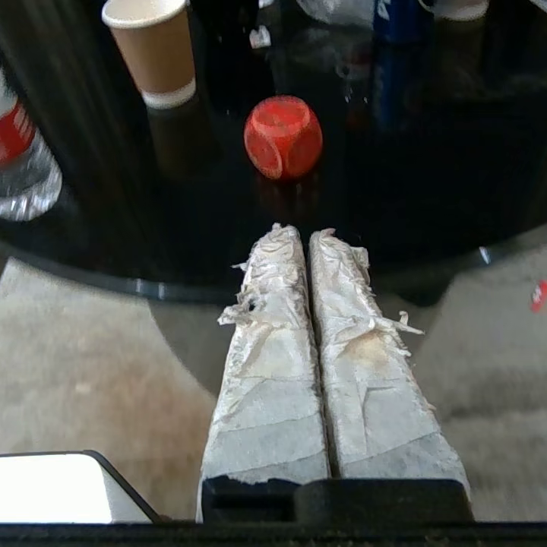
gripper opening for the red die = 65 mm
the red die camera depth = 391 mm
